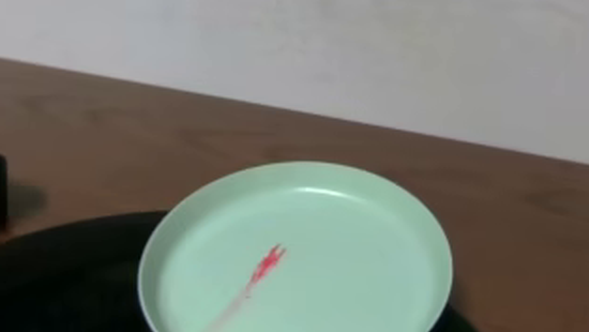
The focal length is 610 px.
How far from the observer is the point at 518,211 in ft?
1.598

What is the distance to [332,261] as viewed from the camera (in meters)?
0.380

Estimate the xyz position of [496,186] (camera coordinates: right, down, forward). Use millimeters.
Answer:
(174, 18, 521)

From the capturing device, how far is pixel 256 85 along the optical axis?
65.0cm

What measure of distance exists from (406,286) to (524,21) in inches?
11.28

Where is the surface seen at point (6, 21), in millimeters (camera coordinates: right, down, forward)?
(-347, -174, 743)

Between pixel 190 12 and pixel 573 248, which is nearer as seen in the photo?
pixel 573 248

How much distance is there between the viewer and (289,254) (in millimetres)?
385

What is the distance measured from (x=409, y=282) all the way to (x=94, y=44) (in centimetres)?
50.3

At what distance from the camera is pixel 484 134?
578 millimetres

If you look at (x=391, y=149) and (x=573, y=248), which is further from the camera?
(x=391, y=149)

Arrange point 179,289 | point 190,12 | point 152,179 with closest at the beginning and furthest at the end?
point 179,289 → point 152,179 → point 190,12

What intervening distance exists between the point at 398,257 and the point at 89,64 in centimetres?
49.4

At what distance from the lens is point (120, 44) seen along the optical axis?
2.275 feet

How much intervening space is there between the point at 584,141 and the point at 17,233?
47.8 centimetres

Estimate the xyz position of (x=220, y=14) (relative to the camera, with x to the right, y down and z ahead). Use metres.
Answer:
(-0.075, -0.155, 0.630)

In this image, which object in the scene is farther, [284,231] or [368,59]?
[368,59]

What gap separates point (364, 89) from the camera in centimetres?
60.5

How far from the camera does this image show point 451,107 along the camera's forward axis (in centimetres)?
57.9

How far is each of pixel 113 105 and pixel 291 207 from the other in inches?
12.27

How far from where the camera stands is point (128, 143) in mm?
568

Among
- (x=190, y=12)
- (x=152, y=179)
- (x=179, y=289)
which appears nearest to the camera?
(x=179, y=289)

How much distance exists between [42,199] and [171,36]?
261 millimetres
